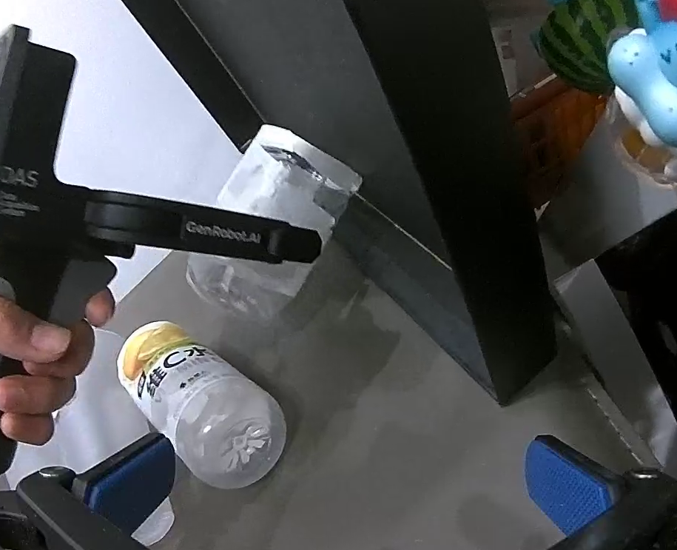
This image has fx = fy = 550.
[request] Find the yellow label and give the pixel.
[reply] (152, 350)
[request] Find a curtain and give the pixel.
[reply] I can't spot any curtain.
